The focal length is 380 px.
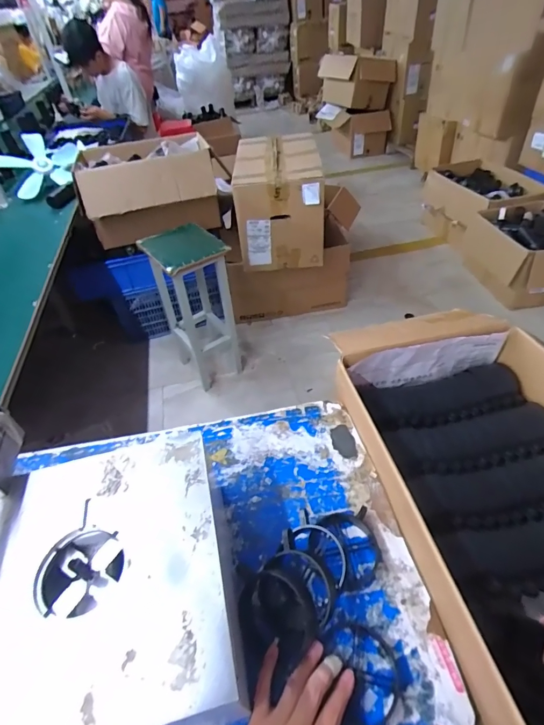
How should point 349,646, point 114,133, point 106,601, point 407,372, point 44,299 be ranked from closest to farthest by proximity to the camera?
point 106,601 → point 349,646 → point 407,372 → point 44,299 → point 114,133

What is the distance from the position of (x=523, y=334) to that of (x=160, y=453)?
73.4 centimetres

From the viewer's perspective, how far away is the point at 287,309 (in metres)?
2.193

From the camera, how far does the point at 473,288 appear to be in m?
2.249

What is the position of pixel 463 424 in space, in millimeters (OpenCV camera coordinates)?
(374, 121, 750)

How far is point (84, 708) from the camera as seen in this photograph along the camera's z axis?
340mm

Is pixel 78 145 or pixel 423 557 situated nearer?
pixel 423 557

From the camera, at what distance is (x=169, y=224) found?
173.3 centimetres

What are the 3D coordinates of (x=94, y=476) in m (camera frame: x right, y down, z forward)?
(-0.233, 0.150, 0.502)

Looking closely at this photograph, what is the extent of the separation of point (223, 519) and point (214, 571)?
8.16 inches

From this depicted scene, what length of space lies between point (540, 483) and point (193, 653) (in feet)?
2.008

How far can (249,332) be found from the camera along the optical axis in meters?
2.143

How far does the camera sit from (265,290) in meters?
2.098

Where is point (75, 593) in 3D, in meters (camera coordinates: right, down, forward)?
(-0.219, 0.257, 0.427)

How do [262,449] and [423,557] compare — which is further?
[262,449]

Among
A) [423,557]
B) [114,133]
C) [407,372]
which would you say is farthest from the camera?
[114,133]

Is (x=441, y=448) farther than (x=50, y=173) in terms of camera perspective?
No

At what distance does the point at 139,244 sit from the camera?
4.987ft

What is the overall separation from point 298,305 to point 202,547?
1.846 meters

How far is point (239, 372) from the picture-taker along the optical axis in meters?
1.897

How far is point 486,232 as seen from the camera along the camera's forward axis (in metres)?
2.088

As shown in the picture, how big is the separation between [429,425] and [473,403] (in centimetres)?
11.7

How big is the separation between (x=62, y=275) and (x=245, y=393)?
3.311 ft
